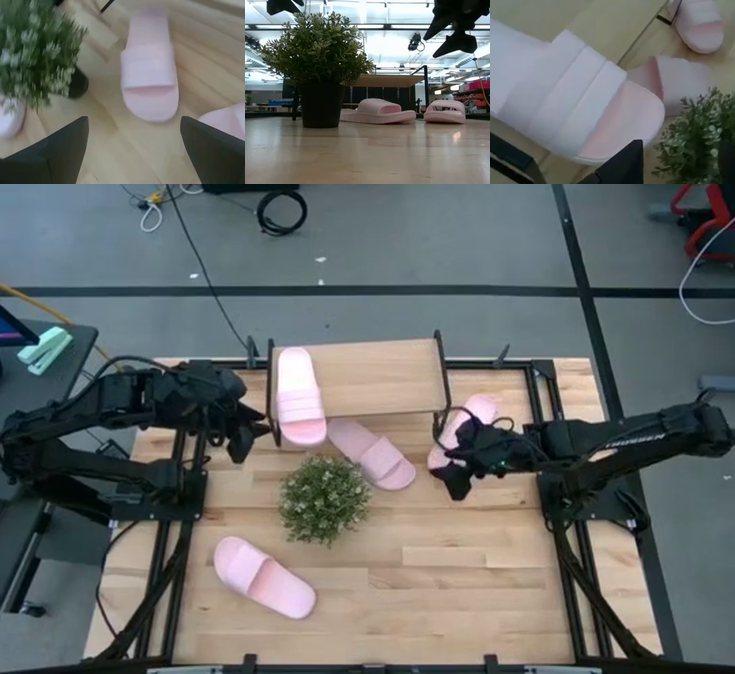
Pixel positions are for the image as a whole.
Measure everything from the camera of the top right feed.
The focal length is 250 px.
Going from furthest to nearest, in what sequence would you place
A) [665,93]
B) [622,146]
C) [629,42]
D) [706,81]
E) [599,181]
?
[706,81] > [665,93] > [629,42] > [622,146] > [599,181]

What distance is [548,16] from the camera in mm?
339

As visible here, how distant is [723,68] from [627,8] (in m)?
0.261

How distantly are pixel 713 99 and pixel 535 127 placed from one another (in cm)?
18.7

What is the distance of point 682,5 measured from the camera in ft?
1.746

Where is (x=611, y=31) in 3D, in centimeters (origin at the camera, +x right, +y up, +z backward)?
(0.0, 7.9, -34.3)

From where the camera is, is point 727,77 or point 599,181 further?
point 727,77

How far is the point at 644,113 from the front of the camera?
0.795 ft

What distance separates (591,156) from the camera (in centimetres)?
22.3

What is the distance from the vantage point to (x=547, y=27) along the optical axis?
0.331 metres

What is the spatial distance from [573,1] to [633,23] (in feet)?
0.279

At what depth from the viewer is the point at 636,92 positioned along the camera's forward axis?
0.833ft

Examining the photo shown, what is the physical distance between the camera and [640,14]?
364 mm

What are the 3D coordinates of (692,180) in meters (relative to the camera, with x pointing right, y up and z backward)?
(0.080, -0.089, -0.237)

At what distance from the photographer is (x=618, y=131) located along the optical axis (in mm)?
227

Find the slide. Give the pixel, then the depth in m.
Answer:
(542,85), 0.217 m

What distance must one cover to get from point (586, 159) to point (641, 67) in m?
0.264
